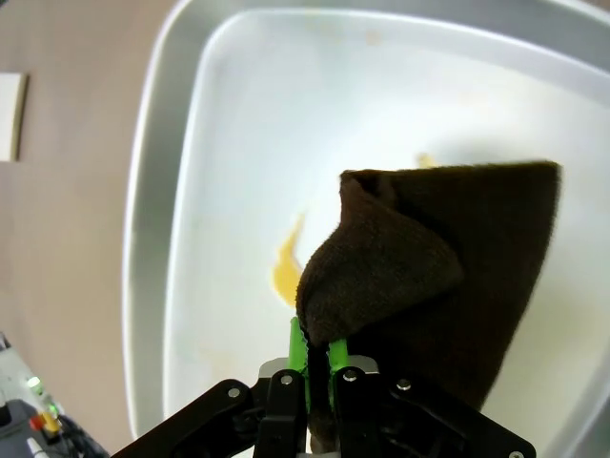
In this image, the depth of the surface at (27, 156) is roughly 0.294 meters.
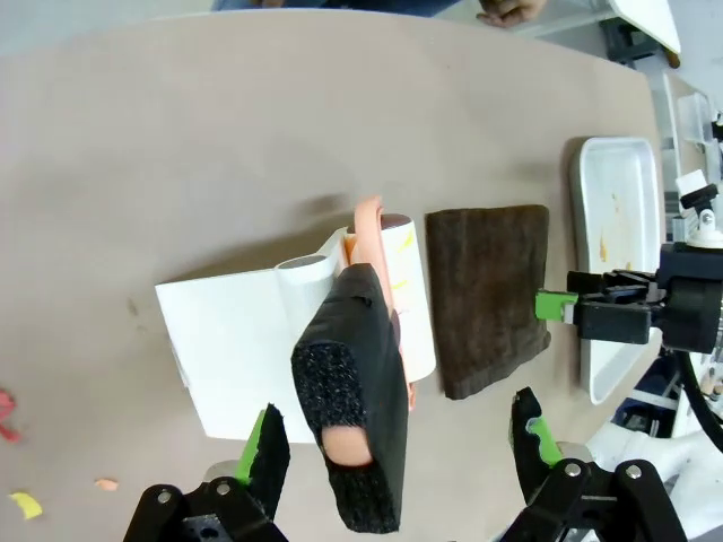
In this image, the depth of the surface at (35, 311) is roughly 0.178 meters.
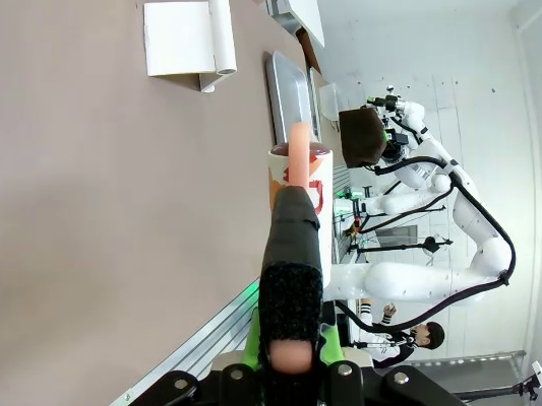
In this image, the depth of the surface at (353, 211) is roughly 2.281 meters.
